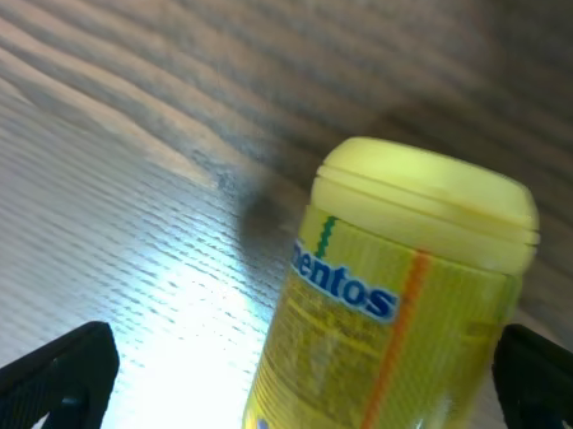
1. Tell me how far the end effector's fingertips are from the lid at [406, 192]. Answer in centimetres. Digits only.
4.3
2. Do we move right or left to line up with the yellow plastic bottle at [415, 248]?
right
